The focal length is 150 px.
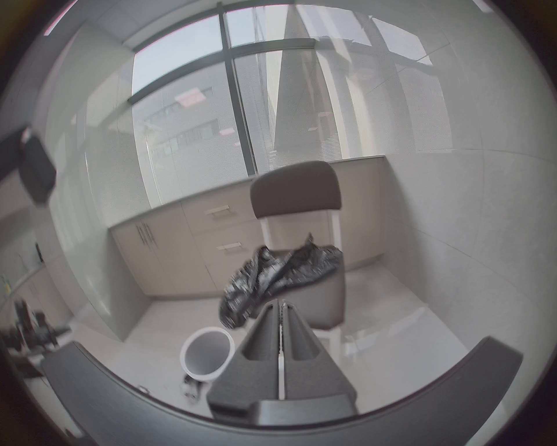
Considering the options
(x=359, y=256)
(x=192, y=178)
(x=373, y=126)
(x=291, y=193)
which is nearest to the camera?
(x=291, y=193)

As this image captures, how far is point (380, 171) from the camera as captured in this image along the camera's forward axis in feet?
2.55

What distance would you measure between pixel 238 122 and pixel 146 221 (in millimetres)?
999

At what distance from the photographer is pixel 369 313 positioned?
0.67 meters

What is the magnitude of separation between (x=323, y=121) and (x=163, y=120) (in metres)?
1.48

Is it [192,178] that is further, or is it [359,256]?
[192,178]

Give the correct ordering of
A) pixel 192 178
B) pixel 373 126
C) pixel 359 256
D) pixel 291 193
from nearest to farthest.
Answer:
1. pixel 291 193
2. pixel 373 126
3. pixel 359 256
4. pixel 192 178

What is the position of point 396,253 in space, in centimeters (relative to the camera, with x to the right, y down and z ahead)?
(78.1, 19.0, 81.8)

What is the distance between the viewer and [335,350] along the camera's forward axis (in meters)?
0.55

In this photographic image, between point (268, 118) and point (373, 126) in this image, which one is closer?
point (373, 126)

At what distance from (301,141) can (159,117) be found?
1387mm

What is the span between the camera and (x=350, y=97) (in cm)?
82.1

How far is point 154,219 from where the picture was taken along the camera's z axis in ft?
2.59

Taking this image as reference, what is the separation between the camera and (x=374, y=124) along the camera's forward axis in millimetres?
724

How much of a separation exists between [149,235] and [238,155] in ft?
3.05

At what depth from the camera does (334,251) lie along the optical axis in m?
0.50

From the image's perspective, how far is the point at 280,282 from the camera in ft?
1.38

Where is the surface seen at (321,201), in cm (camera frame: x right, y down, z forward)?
(16.8, -8.8, 56.1)

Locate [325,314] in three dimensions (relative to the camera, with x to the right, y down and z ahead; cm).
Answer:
(11.2, 21.2, 30.9)

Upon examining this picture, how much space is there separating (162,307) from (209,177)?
1222 mm

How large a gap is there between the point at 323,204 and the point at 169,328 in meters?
1.26

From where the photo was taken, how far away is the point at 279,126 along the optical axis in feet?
3.55

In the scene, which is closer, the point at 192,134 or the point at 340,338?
the point at 340,338
